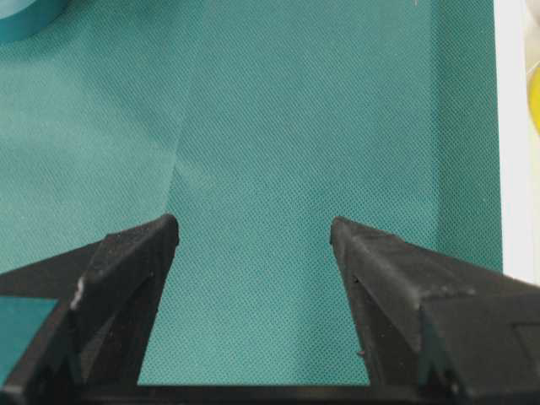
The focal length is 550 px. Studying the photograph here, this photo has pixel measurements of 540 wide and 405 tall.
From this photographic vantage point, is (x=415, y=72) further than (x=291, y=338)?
Yes

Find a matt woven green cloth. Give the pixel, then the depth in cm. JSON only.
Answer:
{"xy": [279, 126], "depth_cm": 24.5}

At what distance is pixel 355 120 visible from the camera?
0.809 ft

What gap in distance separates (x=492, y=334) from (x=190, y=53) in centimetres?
20.7

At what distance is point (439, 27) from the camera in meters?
0.26

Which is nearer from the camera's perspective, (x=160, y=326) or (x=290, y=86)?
(x=160, y=326)

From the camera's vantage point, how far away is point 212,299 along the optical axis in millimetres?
228

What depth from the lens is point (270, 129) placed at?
0.804ft

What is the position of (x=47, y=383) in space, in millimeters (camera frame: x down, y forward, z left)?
(25, 79, 31)

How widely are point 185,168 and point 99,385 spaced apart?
13.9 cm

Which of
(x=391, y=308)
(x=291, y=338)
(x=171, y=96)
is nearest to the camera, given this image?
(x=391, y=308)

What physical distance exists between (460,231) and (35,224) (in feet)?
0.60

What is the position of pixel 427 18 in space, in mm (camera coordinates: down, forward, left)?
(-91, 258, -76)

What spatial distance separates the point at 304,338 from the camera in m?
0.23

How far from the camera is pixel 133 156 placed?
241 millimetres

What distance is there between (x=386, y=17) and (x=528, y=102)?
7.6cm

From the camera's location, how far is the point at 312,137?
0.802 ft

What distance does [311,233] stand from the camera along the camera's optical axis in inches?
9.25
